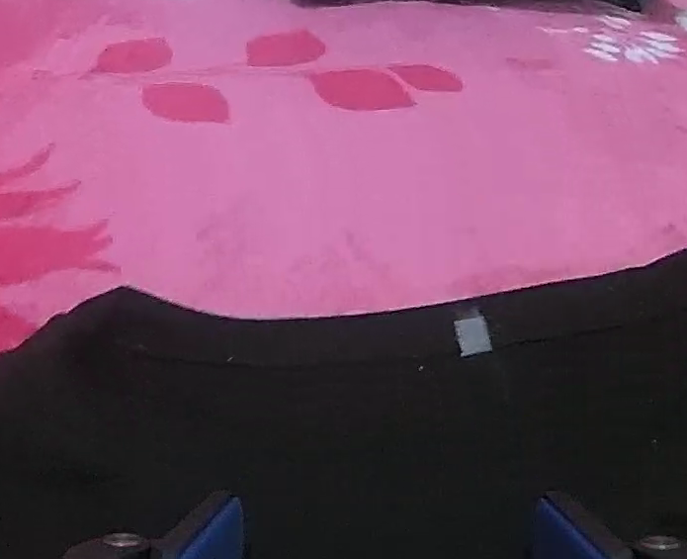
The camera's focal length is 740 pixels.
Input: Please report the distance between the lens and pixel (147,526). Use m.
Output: ~0.171 m
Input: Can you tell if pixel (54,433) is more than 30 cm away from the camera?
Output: no
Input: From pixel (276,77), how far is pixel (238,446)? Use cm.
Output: ~22.3 cm
